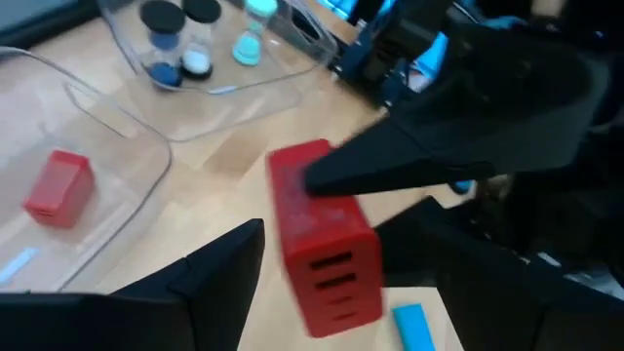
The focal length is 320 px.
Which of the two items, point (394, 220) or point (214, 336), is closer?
point (214, 336)

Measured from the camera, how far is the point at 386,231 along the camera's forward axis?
0.470ft

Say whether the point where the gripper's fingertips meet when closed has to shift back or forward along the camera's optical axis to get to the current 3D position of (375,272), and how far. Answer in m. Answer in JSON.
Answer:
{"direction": "back", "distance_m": 0.018}

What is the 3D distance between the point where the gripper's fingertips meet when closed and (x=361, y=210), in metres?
0.021

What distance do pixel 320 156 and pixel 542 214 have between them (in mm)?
91

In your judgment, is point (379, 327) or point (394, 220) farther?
point (379, 327)

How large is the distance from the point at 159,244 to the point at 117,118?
0.164 m

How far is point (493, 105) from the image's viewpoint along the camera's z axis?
100 millimetres

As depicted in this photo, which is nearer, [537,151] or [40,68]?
[537,151]

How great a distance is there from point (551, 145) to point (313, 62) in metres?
0.524

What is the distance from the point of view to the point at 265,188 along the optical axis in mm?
403

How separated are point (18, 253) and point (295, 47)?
47.6 cm

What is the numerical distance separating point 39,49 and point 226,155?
251 millimetres

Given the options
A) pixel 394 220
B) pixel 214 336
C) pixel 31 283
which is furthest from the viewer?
pixel 31 283

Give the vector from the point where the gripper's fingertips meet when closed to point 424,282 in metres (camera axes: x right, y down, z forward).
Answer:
(0.035, 0.024, 0.020)

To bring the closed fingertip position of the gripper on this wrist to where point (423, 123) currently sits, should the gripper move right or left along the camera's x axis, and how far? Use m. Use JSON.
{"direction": "right", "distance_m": 0.024}

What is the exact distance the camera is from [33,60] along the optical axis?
1.191ft

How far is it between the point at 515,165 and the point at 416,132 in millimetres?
29

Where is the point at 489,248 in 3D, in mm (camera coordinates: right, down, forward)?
(46, 18, 82)

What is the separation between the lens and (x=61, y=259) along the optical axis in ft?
0.930

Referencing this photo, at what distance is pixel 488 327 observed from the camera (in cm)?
7.3

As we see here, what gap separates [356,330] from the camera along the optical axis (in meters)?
0.360

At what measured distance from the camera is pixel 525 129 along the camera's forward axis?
84mm

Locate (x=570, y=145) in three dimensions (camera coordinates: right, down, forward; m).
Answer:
(0.069, -0.009, 0.084)

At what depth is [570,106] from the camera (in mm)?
78

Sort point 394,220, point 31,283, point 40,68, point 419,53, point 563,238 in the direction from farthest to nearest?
point 419,53
point 40,68
point 31,283
point 394,220
point 563,238

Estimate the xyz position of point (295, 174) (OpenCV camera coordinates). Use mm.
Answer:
(-6, -2, 108)
